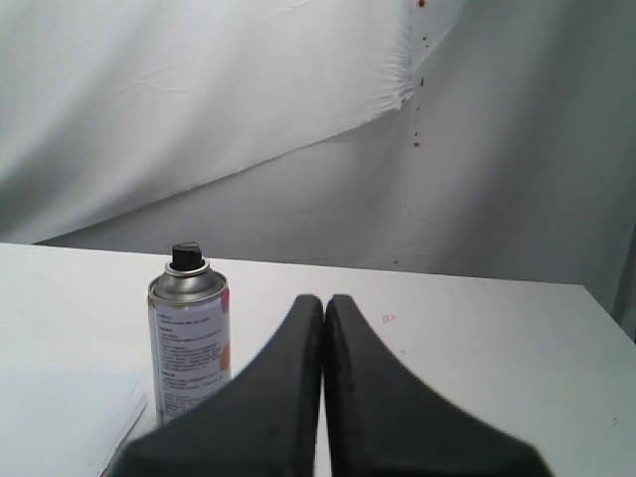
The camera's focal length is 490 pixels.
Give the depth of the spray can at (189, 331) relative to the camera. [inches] Approximately 14.2 in.
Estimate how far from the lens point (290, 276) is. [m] It's roughly 0.689 m from the lens.
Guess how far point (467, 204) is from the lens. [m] That's 0.971 m.
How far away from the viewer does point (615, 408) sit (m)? Estimated at 0.454 m.
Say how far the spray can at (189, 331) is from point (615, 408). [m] ~0.391 m
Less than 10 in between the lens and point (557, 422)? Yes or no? no
